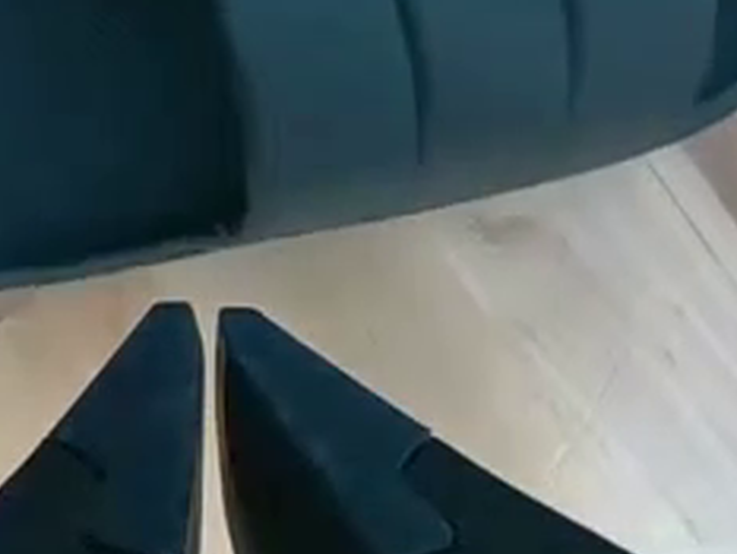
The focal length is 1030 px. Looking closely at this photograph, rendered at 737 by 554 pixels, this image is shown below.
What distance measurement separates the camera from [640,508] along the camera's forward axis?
0.196m

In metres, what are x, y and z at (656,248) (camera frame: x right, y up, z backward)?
(0.048, 0.006, -0.195)

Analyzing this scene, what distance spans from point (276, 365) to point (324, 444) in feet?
0.052

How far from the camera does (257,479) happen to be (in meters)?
0.088

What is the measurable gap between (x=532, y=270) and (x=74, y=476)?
134 millimetres

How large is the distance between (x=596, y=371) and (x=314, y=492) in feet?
0.421

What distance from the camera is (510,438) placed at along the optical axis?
0.193 meters

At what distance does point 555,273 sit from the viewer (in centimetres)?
19.3

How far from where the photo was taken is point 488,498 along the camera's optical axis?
0.071 meters

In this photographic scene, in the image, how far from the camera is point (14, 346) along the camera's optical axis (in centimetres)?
18.2

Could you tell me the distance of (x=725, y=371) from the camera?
0.197 metres

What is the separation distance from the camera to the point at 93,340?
0.183m

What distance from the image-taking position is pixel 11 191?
15.3 centimetres

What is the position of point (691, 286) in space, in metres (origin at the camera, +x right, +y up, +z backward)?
(0.054, -0.001, -0.196)

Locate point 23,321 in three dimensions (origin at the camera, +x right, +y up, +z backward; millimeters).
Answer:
(-63, -9, -182)
